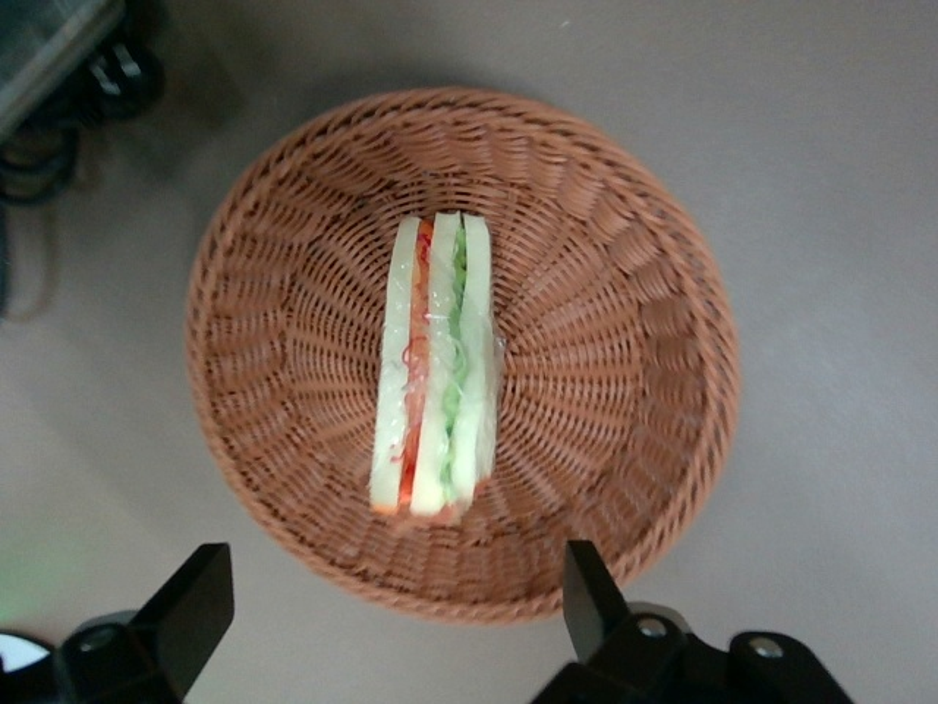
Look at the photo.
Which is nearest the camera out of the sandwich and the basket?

Looks like the sandwich.

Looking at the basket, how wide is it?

Probably around 11.1 inches.

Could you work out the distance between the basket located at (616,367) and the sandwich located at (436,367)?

4.6 inches or so.

